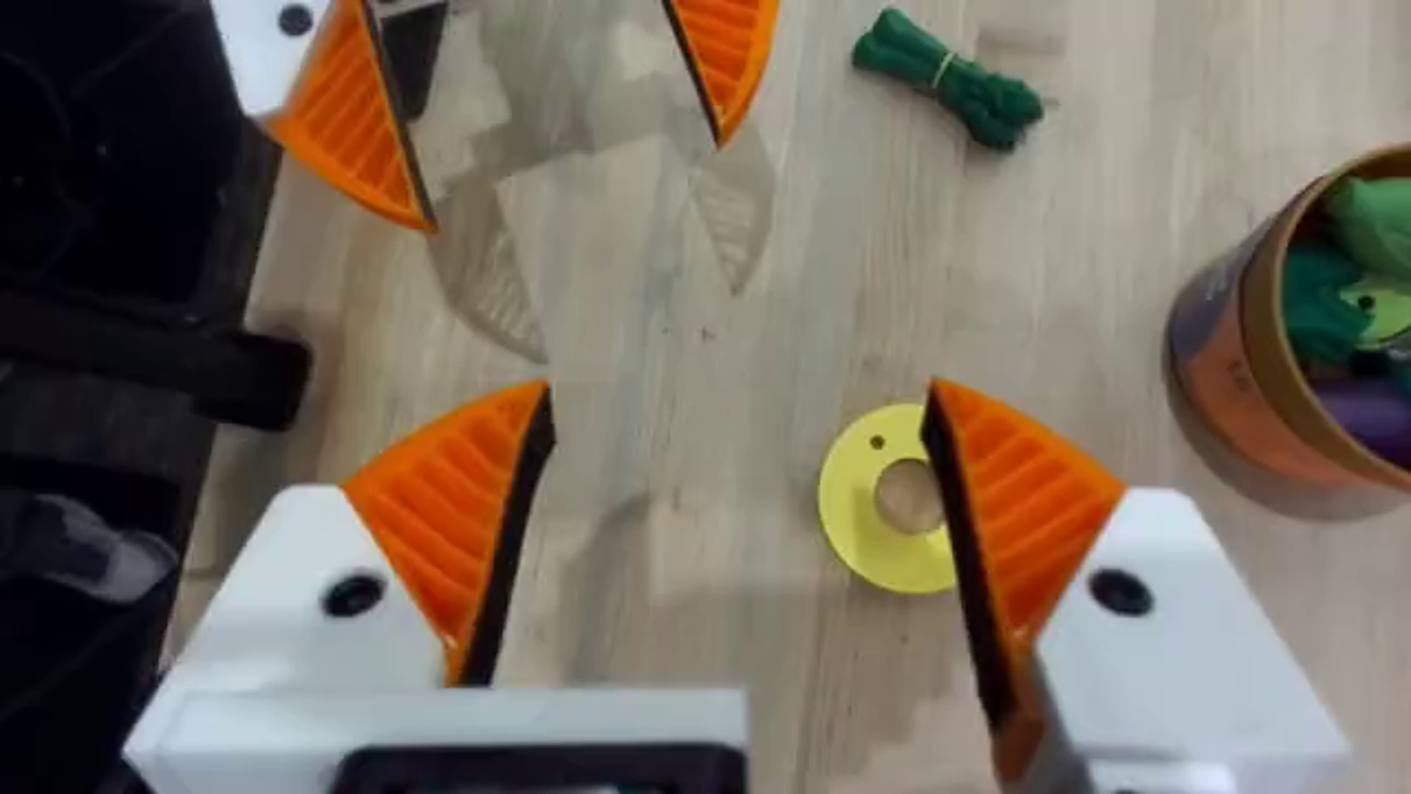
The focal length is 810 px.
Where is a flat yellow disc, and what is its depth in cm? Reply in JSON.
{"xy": [887, 506], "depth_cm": 39.2}
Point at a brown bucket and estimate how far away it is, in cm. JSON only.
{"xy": [1323, 331], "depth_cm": 34.5}
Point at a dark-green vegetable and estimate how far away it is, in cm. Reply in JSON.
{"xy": [949, 78], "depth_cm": 40.8}
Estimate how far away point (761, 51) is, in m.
0.259
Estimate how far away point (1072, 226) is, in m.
0.415
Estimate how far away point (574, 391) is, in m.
0.408
